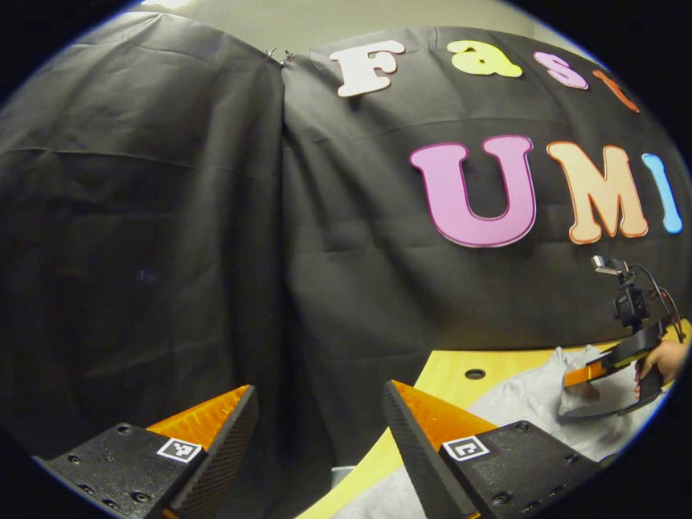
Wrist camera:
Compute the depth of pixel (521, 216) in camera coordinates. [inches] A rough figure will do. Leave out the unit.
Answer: 20
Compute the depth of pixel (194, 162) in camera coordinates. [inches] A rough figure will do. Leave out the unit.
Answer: 15
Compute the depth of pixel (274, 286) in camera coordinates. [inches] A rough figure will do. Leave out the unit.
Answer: 23
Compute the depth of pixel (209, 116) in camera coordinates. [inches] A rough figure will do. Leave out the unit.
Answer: 16
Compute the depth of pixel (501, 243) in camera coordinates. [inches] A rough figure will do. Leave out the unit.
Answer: 22
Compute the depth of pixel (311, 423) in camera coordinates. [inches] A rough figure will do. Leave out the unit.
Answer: 26
